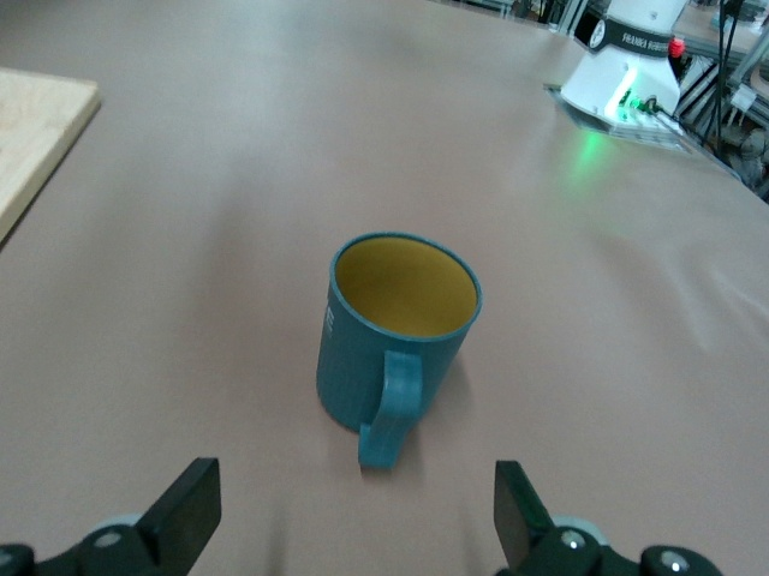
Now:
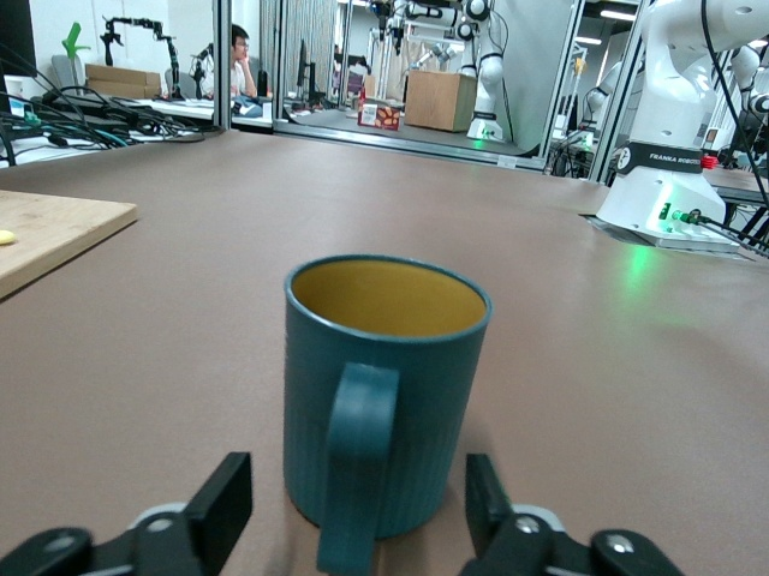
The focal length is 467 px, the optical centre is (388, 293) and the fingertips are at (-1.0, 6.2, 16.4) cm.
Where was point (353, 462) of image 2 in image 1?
[395, 419]
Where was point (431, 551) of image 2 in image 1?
[425, 448]
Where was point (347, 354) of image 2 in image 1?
[387, 345]
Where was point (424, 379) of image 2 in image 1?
[435, 354]
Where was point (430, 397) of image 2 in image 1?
[438, 365]
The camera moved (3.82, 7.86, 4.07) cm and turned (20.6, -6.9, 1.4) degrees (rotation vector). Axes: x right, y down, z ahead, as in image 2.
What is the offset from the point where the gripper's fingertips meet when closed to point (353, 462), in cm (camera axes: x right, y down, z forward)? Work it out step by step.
Match in image 1: (395, 419)
Lens distortion: small
Without the rotation = (395, 419) rotated by (-20.6, 6.9, -1.4) degrees = (465, 630)
Shift in y = 630 - 462 = 168 px
Pixels from centre = 630 - 293 = 337 px
Depth = (focal length * move down - pixels from centre * move ahead) / shift = (467 * 7.86 - 337 * 4.07) / 168 = (3670.62 - 1371.59) / 168 = 2299.03 / 168 = 13.7 cm
Right of the camera = (x - centre x) * depth / focal length = (353 - 388) * 13.7 / 467 = -1.0 cm
Down from the camera = (y - centre y) * depth / focal length = (462 - 293) * 13.7 / 467 = 5.0 cm
Offset = (right, down, depth) - fingertips = (-1.0, 5.0, 13.7) - (-1.0, 6.2, 16.4) = (0.0, -1.2, -2.7) cm
Between the fingers? maybe
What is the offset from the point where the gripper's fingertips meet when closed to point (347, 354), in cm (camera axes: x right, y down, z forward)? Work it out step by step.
Match in image 1: (387, 345)
Lens distortion: small
Without the rotation = (387, 345) rotated by (-20.6, 6.9, -1.4) degrees = (451, 531)
Shift in y = 531 - 354 = 177 px
Pixels from centre = 531 - 293 = 238 px
Depth = (focal length * move down - pixels from centre * move ahead) / shift = (467 * 7.86 - 238 * 4.07) / 177 = (3670.62 - 968.66) / 177 = 2701.96 / 177 = 15.3 cm
Right of the camera = (x - centre x) * depth / focal length = (347 - 388) * 15.3 / 467 = -1.3 cm
Down from the camera = (y - centre y) * depth / focal length = (354 - 293) * 15.3 / 467 = 2.0 cm
Offset = (right, down, depth) - fingertips = (-1.3, 2.0, 15.3) - (-1.0, 6.2, 16.4) = (-0.3, -4.2, -1.1) cm
Between the fingers? no
